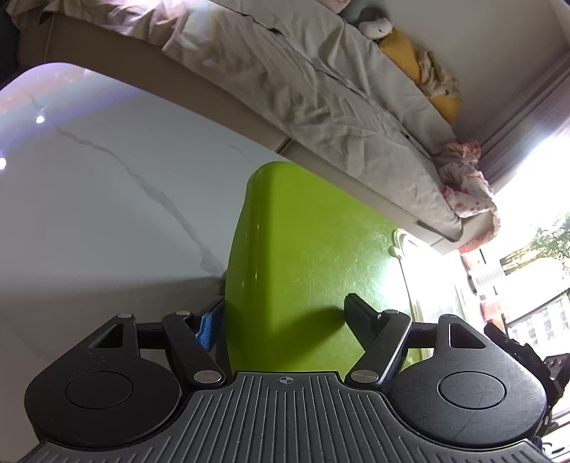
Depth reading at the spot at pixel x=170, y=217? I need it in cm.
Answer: 30.4 centimeters.
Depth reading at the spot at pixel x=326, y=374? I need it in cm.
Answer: 6.4 centimeters.
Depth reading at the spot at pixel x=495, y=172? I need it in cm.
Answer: 135.9 centimeters.
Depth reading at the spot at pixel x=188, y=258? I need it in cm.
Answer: 29.3 centimeters.
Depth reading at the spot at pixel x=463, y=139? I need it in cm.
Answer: 159.1 centimeters.
